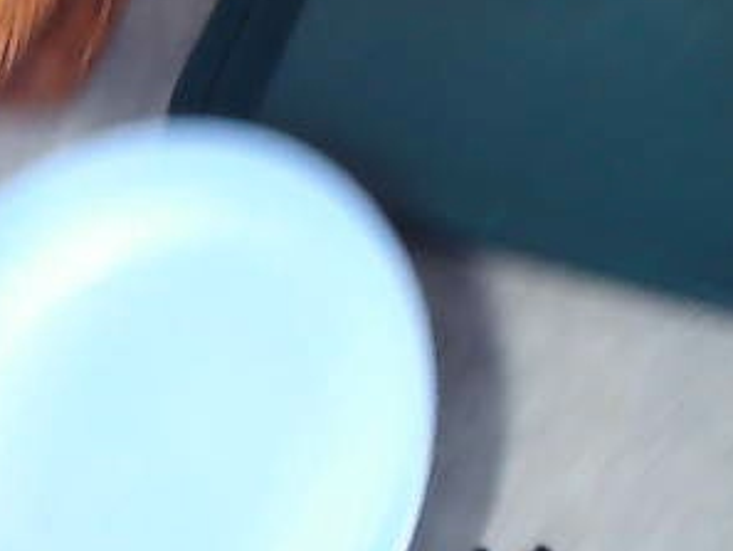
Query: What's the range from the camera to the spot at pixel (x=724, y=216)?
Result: about 291 mm
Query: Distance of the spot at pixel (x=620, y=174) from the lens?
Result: about 308 mm
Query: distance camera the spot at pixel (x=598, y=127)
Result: about 316 mm
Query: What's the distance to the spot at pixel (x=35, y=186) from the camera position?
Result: about 364 mm
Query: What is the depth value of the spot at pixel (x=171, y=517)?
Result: about 331 mm
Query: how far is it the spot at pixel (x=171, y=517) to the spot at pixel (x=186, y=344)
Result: about 54 mm
